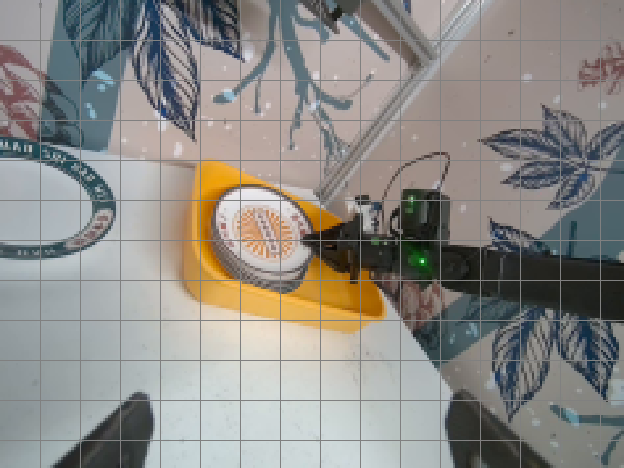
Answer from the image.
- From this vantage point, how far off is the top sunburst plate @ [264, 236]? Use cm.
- 50.6 cm.
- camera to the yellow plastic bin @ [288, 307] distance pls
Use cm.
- The camera is 42.3 cm from the yellow plastic bin @ [288, 307].
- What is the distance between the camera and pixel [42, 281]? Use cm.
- Its depth is about 30.0 cm.
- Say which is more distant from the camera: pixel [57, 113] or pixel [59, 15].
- That would be pixel [57, 113].
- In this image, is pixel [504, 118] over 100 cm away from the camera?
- No
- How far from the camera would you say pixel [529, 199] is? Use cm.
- Roughly 60.9 cm from the viewpoint.
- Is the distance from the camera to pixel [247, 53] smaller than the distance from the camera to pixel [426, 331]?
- Yes
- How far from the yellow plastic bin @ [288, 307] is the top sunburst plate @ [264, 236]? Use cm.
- ~13.1 cm
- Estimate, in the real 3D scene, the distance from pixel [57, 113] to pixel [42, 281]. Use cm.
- About 24.6 cm.
